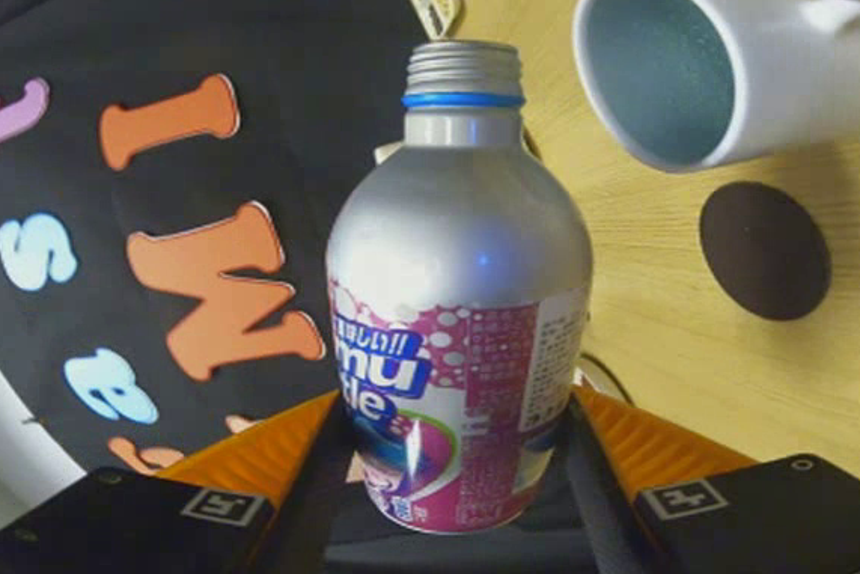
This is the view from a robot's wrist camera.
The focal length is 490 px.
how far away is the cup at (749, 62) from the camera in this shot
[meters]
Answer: 0.08 m
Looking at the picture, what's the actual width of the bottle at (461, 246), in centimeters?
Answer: 6 cm
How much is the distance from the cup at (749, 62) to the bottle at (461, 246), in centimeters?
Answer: 7 cm
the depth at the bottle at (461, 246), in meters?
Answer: 0.09 m
